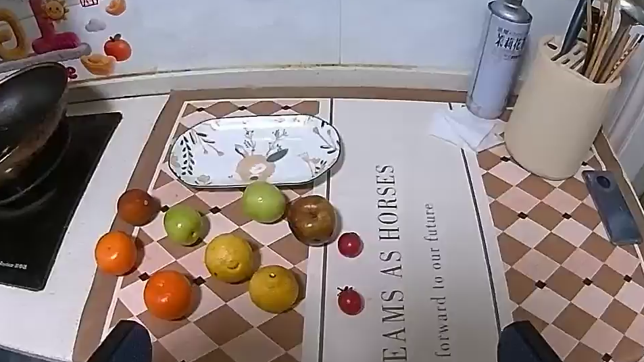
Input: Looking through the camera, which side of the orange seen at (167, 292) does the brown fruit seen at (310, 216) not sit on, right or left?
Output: Left.
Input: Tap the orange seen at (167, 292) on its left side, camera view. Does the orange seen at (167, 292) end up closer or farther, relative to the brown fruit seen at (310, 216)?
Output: Closer.
